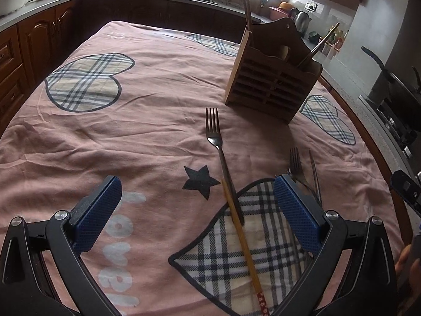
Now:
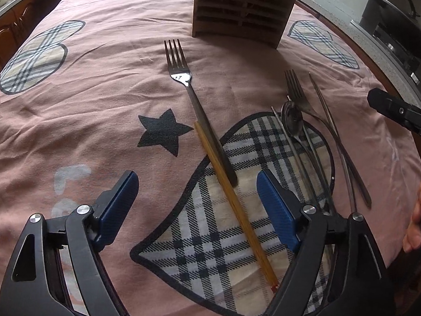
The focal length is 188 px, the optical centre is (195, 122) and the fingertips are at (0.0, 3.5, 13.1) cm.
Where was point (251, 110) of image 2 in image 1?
[261, 176]
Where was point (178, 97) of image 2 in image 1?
[212, 157]
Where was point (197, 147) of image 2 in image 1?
[221, 196]
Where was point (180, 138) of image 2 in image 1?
[211, 188]
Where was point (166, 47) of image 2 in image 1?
[207, 113]
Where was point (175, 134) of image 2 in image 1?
[208, 185]
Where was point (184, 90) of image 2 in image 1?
[216, 153]
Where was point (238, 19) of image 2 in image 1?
[264, 98]
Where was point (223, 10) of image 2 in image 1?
[254, 89]
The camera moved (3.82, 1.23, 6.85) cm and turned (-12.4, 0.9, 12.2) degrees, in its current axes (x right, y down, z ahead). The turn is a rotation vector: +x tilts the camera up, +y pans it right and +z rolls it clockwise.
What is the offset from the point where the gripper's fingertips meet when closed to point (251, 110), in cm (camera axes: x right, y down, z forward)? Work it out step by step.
Same point in image 1: (261, 176)
Lens distortion: too large to triangulate
Depth by eye ≈ 17.5 cm
Right of the camera ≈ 5.4 cm
Down from the camera ≈ -1.1 cm
From the fingertips = (right, down, depth) - fingertips = (5.4, -1.1, 17.5) - (0.0, 3.5, 13.1) = (5.4, -4.6, 4.4) cm
Is that point where the fingertips would close? no
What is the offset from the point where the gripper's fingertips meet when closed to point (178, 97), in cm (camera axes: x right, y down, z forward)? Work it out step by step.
Same point in image 1: (212, 157)
Lens distortion: small
Corrected for the turn = (212, 157) rotated by (12.4, -0.9, -12.2) degrees = (211, 112)
Shift in x = 211 - 178 = 33 px
Pixels from centre = 211 - 195 = 16 px
Depth = (focal length × move right - pixels from centre × move ahead) / shift = (188 × 3.82 - 16 × 6.85) / 33 = (718.16 - 109.6) / 33 = 608.56 / 33 = 18.4 cm
Right of the camera = (x - centre x) × depth / focal length = (178 - 195) × 18.4 / 188 = -1.7 cm
Down from the camera = (y - centre y) × depth / focal length = (97 - 122) × 18.4 / 188 = -2.4 cm
From the fingertips = (right, down, depth) - fingertips = (-1.7, -2.4, 18.4) - (0.0, 3.5, 13.1) = (-1.7, -5.9, 5.3) cm
Is that point where the fingertips would close? no
